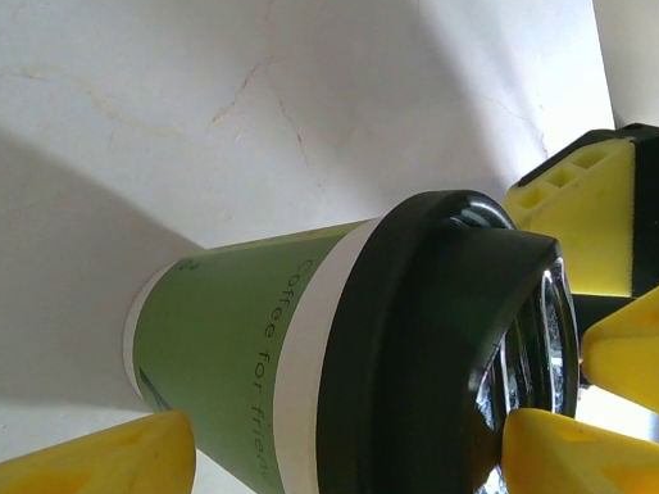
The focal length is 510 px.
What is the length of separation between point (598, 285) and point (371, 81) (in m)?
0.148

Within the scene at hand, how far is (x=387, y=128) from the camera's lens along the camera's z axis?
0.878 feet

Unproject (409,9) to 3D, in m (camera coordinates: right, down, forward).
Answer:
(0.045, -0.133, 0.282)

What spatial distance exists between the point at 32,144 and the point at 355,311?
0.388ft

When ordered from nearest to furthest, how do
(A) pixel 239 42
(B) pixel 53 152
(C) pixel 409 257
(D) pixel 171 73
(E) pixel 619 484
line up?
(E) pixel 619 484
(C) pixel 409 257
(B) pixel 53 152
(D) pixel 171 73
(A) pixel 239 42

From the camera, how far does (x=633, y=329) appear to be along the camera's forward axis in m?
0.107

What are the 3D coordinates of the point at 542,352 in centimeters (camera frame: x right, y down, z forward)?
(4.7, 2.3, 10.8)

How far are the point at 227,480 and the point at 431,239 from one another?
0.483 ft

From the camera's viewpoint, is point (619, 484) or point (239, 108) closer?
point (619, 484)

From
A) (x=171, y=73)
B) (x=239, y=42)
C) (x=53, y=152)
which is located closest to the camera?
(x=53, y=152)

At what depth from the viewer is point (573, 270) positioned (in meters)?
0.173

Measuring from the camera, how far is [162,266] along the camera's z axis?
0.584 ft

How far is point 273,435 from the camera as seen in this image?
95mm

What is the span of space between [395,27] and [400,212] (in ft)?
0.674

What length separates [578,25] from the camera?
0.477 meters

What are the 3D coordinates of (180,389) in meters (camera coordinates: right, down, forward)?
(-0.038, 0.036, 0.129)

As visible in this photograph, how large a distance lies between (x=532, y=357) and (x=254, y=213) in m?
0.130

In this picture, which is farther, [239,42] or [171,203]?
[239,42]

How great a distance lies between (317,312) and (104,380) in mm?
104

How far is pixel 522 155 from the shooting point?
384 mm

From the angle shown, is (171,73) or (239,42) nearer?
(171,73)

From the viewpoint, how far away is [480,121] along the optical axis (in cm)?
33.9

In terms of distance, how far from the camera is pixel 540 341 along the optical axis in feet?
0.353
